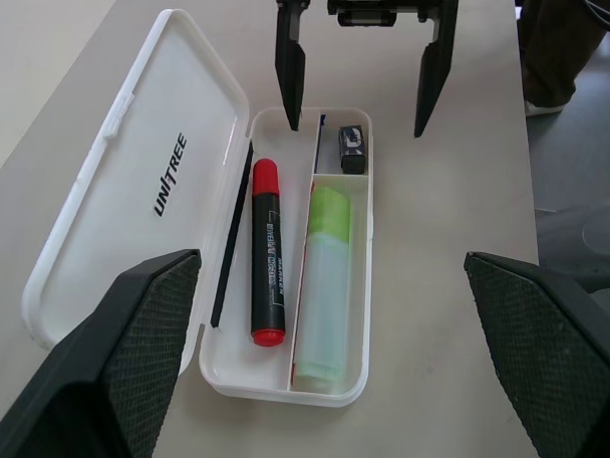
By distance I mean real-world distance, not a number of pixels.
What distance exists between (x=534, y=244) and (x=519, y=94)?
0.130 metres

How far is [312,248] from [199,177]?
7.9 centimetres

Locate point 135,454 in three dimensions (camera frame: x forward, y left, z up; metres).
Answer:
(0.065, 0.028, -0.037)

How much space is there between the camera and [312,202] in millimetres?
253

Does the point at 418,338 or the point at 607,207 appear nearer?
the point at 418,338

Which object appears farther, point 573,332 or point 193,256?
point 193,256

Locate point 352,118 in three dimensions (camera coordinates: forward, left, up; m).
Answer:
(0.292, -0.035, 0.082)

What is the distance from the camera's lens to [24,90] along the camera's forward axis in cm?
36.0

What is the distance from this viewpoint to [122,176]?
6.97 inches

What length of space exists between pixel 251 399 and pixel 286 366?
0.025 meters

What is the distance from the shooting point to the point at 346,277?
0.231 m

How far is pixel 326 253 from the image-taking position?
23.6 centimetres

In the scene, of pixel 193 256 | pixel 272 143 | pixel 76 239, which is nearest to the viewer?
pixel 193 256

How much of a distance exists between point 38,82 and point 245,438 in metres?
0.364

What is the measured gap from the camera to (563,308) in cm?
6.6

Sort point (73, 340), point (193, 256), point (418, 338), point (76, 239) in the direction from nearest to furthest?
1. point (73, 340)
2. point (193, 256)
3. point (76, 239)
4. point (418, 338)

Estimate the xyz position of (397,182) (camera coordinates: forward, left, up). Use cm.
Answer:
(26.5, -6.2, 3.1)

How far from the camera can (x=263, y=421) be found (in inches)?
7.80

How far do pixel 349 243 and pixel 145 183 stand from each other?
120 millimetres

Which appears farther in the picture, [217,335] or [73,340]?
[217,335]

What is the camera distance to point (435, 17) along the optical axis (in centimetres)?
20.6

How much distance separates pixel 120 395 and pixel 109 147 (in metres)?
0.137

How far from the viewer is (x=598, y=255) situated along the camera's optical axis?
370 millimetres
